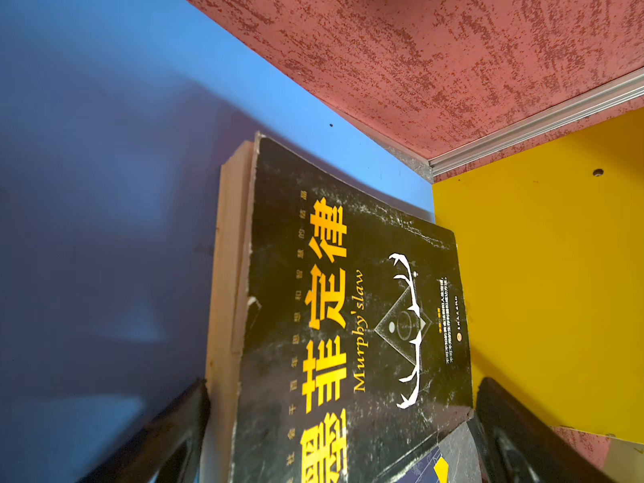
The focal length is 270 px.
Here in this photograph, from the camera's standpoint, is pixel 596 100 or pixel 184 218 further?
pixel 596 100

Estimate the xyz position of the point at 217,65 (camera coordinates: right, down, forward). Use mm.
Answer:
(-49, -79, 135)

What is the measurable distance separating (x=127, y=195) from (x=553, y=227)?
10.42 inches

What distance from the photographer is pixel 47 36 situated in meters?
0.095

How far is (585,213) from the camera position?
7.18 inches

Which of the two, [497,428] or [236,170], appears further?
[236,170]

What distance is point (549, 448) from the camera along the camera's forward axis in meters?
0.060

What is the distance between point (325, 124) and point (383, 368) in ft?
0.474

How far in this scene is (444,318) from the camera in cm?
20.1

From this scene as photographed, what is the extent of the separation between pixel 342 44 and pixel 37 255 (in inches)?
14.30

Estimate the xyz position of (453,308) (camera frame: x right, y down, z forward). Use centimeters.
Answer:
(11.0, 5.2, 21.8)

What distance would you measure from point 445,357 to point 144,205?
0.657 feet

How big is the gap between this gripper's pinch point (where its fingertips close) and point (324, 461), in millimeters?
27

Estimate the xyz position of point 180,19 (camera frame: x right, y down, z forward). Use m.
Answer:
(-0.062, -0.093, 0.126)

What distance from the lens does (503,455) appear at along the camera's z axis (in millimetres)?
78

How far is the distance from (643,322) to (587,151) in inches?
4.53

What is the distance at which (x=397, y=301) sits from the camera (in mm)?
157

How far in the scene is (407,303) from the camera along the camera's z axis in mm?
166

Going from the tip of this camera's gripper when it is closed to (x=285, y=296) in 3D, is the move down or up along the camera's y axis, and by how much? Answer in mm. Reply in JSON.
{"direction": "up", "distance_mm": 32}

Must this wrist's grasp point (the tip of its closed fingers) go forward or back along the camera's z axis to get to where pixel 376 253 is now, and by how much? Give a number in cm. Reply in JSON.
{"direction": "forward", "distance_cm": 5.6}

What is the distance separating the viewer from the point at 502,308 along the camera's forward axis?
0.215m

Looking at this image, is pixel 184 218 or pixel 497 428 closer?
pixel 497 428

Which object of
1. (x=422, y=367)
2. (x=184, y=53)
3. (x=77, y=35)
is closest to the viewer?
(x=77, y=35)

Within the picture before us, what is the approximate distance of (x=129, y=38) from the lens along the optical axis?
11.0 centimetres

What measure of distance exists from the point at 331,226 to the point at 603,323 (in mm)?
198

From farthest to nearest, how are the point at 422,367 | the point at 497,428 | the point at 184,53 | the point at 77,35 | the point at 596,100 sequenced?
1. the point at 596,100
2. the point at 422,367
3. the point at 184,53
4. the point at 77,35
5. the point at 497,428

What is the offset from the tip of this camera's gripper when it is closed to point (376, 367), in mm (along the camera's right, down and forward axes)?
(20, 8, 39)
